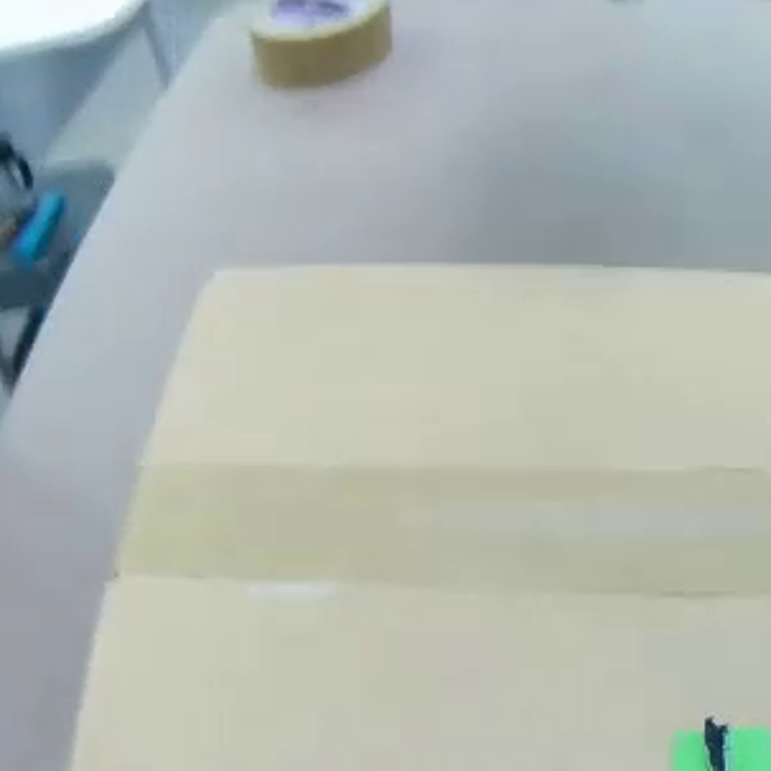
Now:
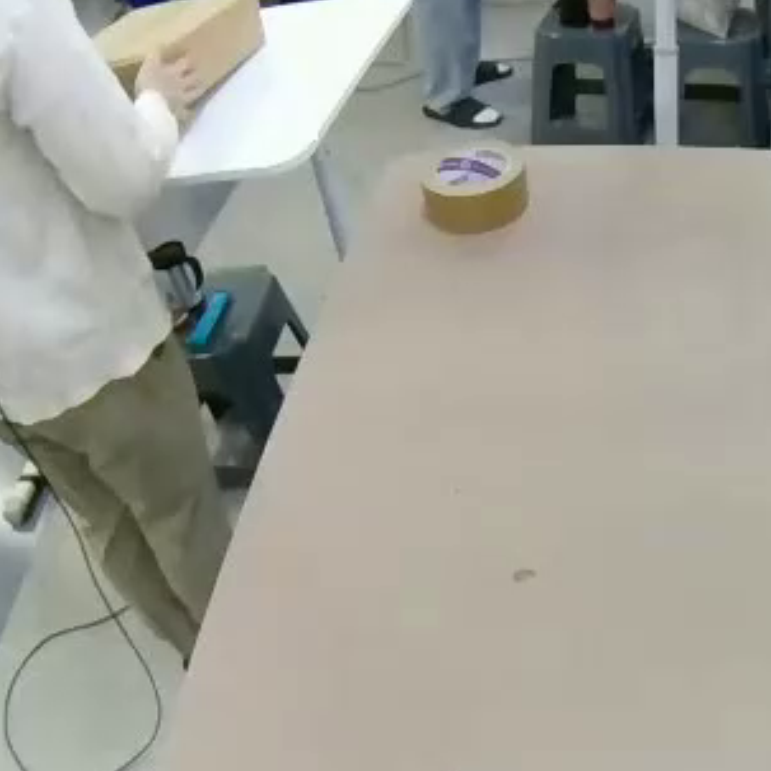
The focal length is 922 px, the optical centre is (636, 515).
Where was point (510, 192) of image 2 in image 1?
[366, 34]
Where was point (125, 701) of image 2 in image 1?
out of view
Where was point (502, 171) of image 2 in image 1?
[357, 10]
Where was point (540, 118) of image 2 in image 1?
out of view
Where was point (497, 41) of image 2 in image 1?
out of view
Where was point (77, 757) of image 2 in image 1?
out of view
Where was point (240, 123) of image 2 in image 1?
out of view
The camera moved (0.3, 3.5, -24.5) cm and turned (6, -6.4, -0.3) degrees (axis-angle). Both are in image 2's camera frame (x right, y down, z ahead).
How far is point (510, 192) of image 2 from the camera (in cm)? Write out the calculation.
Match in image 1: (366, 34)
Lens distortion: too large to triangulate
Depth ~ 90.5 cm
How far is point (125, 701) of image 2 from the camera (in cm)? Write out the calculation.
Match in image 1: out of view, so can't triangulate
Depth ~ 158.7 cm
